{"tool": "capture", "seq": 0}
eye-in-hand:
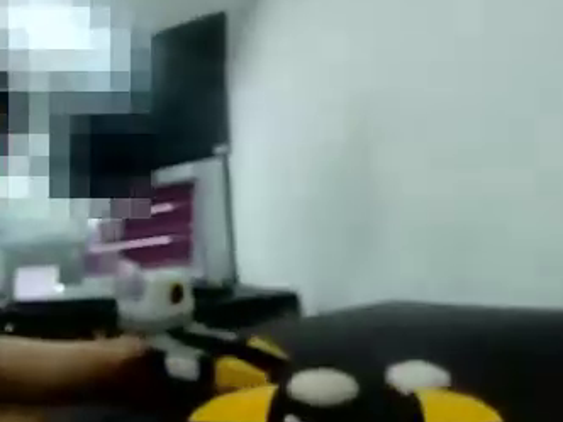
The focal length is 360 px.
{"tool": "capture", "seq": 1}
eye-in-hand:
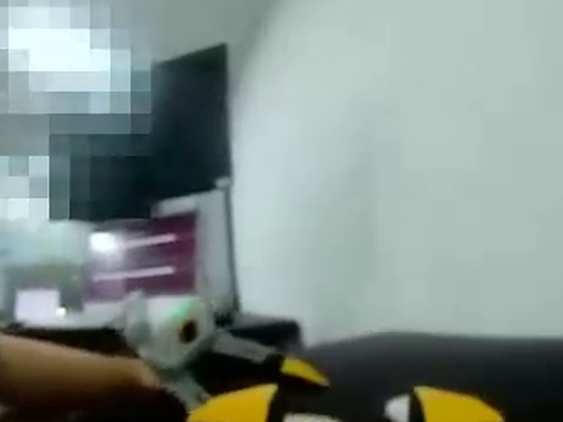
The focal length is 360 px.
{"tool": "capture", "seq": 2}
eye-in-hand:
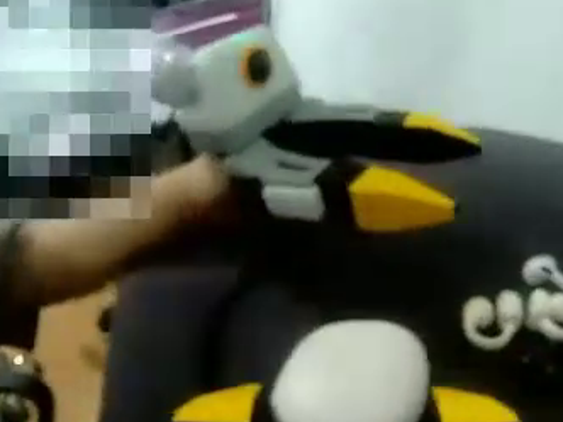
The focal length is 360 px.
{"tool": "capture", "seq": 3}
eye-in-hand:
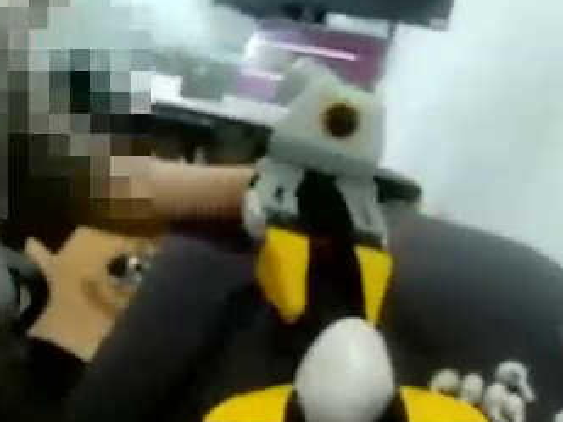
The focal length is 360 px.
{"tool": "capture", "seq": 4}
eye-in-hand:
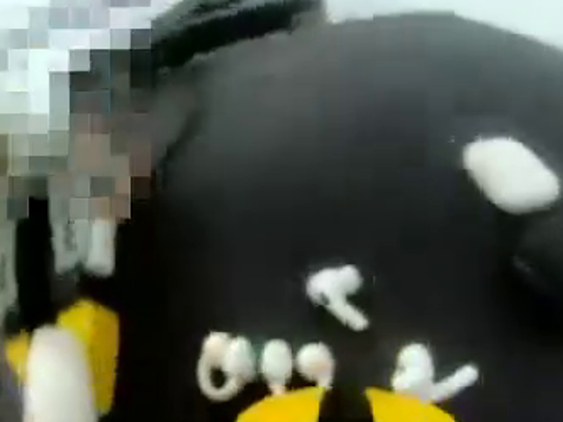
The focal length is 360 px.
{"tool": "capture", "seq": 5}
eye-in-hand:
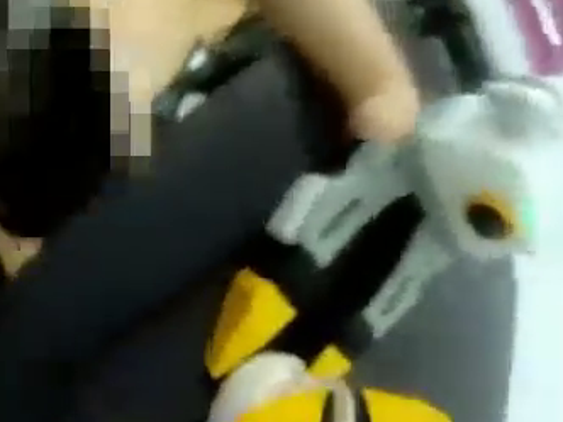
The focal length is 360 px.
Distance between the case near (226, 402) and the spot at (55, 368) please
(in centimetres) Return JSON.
{"answer_cm": 6.9}
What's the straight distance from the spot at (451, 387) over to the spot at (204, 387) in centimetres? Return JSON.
{"answer_cm": 30.9}
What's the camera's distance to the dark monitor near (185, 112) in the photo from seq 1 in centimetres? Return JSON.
{"answer_cm": 82.5}
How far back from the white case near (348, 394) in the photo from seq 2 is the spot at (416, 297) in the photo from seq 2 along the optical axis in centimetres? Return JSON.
{"answer_cm": 8.8}
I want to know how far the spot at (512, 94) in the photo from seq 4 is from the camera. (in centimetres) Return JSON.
{"answer_cm": 27.0}
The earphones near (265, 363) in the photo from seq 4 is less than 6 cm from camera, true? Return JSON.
{"answer": false}
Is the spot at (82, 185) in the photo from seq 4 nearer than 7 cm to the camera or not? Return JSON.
{"answer": false}
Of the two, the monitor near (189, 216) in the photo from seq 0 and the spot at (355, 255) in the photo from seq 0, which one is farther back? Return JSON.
{"answer": "spot at (355, 255) in the photo from seq 0"}
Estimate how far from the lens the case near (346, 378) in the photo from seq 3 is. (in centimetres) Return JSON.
{"answer_cm": 8.8}
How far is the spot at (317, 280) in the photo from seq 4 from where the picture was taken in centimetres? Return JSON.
{"answer_cm": 15.4}
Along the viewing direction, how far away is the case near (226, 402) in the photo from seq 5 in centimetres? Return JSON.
{"answer_cm": 12.9}
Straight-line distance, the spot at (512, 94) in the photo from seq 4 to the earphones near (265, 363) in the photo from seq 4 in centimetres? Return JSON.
{"answer_cm": 31.0}
